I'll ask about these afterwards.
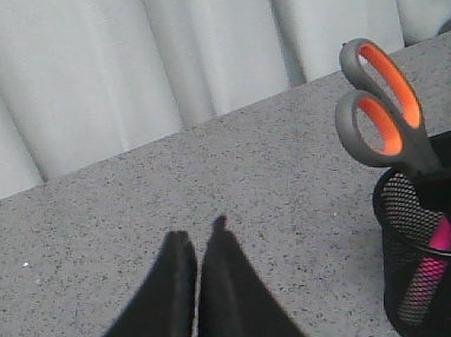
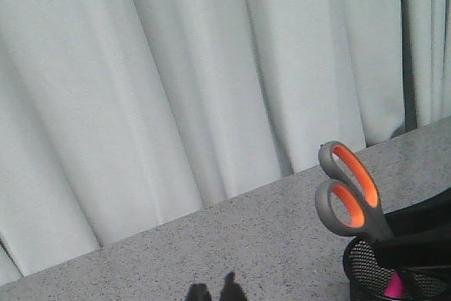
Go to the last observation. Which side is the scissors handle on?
right
